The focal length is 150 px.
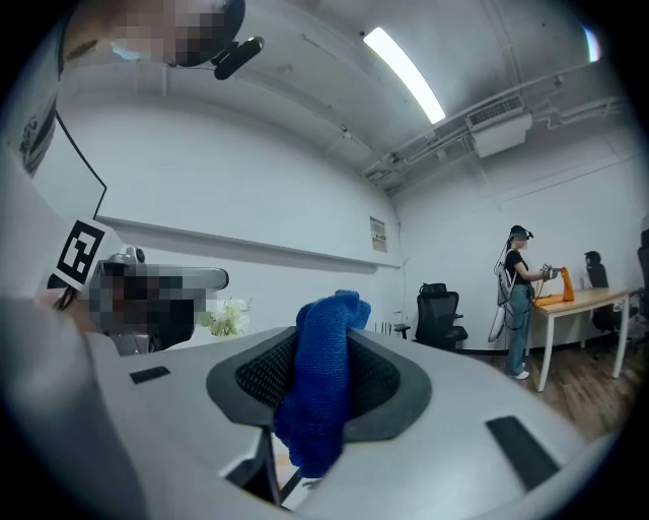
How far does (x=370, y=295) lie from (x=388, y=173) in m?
2.095

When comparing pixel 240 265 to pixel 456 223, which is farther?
pixel 456 223

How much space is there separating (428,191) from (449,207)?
0.508m

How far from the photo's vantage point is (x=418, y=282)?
2.350 metres

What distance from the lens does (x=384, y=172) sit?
2372 mm

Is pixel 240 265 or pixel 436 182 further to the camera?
pixel 436 182

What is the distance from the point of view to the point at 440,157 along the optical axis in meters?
1.992

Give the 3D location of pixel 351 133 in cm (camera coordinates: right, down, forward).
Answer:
(35.7, -152.8, 161.2)

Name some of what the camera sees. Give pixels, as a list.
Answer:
- blue cloth (325, 380)

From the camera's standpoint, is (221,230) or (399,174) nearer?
(221,230)

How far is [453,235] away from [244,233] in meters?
2.815

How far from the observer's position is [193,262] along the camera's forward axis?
3.340 ft

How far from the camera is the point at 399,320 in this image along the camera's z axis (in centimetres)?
232.0

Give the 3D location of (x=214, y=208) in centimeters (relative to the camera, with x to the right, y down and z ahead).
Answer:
(-88.4, -37.6, 106.3)

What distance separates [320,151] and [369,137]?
0.804m

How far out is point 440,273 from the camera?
2.072 metres

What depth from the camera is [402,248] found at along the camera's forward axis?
2.681 metres

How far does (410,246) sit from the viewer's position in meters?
2.562
